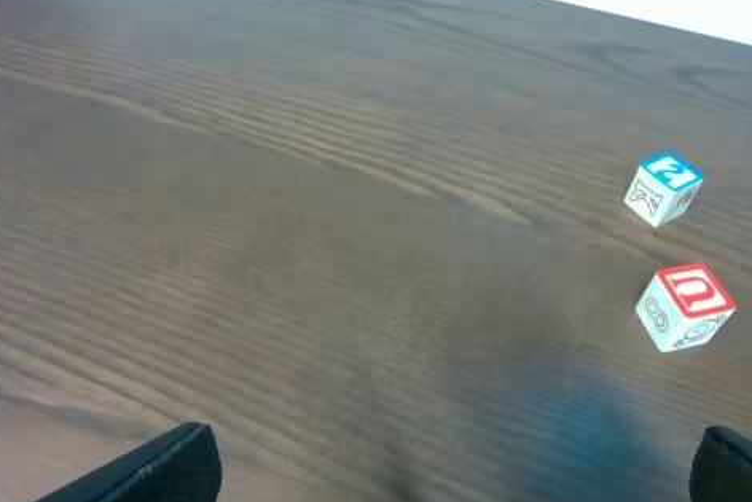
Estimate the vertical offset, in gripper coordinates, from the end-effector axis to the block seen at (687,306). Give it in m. 0.051 metres down
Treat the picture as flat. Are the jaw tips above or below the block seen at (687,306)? below
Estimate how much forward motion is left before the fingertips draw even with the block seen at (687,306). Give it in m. 0.142 metres
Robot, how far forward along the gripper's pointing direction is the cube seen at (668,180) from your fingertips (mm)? 229 millimetres
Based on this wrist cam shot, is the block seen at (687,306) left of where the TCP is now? no
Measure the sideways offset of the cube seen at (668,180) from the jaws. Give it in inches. 5.1 inches right
